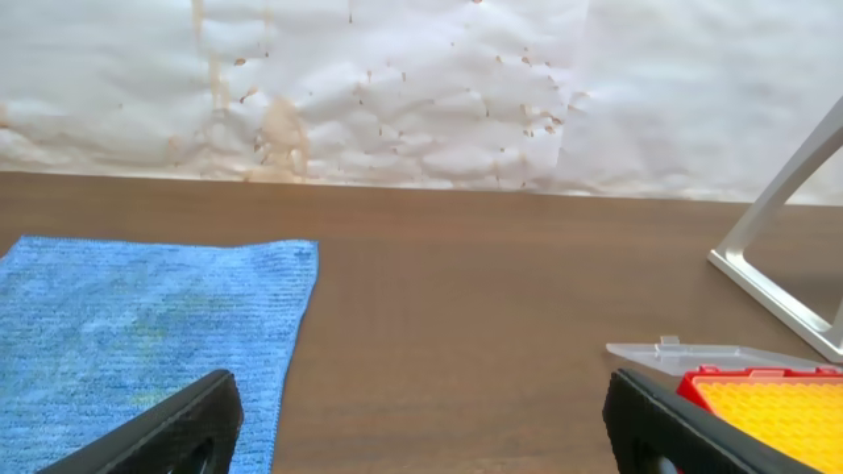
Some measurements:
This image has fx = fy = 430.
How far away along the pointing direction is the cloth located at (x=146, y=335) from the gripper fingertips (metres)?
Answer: 0.176 m
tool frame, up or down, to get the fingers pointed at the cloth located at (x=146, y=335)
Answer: down
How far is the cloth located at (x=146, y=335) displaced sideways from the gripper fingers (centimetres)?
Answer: 21.8 cm to the left
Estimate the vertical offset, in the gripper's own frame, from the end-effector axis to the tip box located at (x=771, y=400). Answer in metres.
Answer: 0.122 m down
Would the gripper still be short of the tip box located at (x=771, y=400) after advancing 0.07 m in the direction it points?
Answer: yes
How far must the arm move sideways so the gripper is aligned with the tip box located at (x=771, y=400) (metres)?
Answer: 0.204 m to the right
